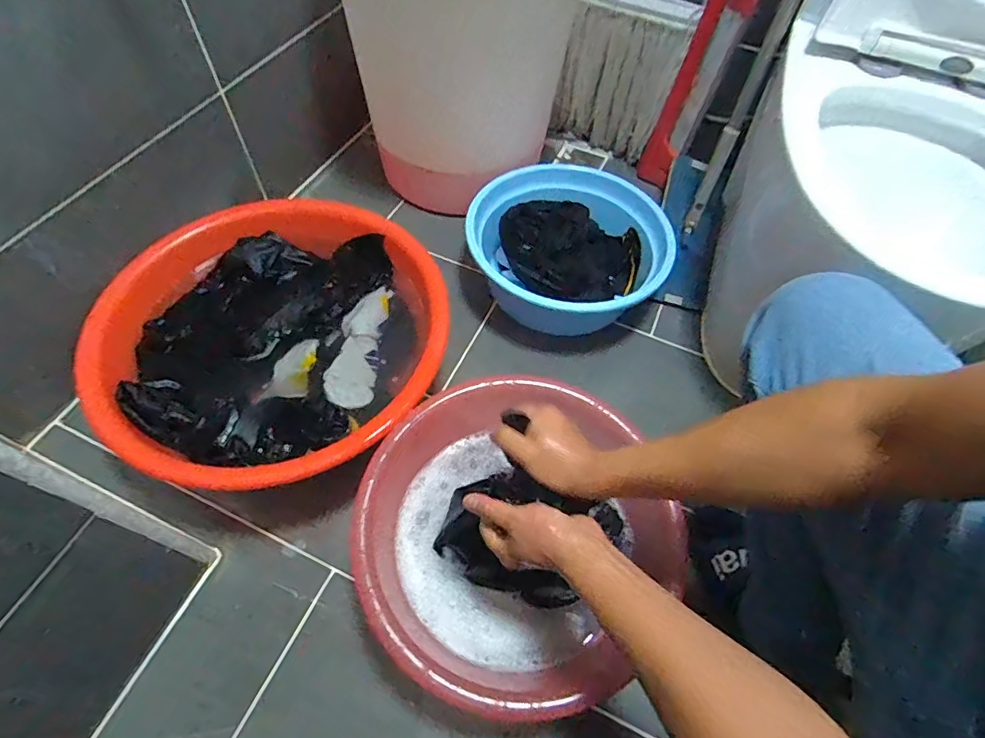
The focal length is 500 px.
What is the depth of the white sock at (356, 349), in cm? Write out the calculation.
Endpoints: (379, 288), (355, 410)
Physical span ≈ 19.3 cm
Span in pixels = sqrt((379 - 355)^2 + (410 - 288)^2) = 124 px
Depth = focal length * physical span / span in pixels = 500 * 19.3 / 124 = 77.8 cm
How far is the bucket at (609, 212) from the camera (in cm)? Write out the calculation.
Endpoints: (467, 249), (676, 249)
Physical span ≈ 38.9 cm
Span in pixels = 676 - 467 = 209 px
Depth = focal length * physical span / span in pixels = 500 * 38.9 / 209 = 93.1 cm
